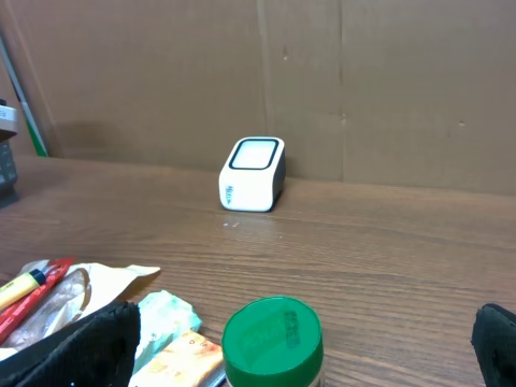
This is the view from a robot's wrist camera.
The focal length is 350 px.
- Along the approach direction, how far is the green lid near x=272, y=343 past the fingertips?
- 8.9 centimetres.
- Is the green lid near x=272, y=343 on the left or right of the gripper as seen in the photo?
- Left.
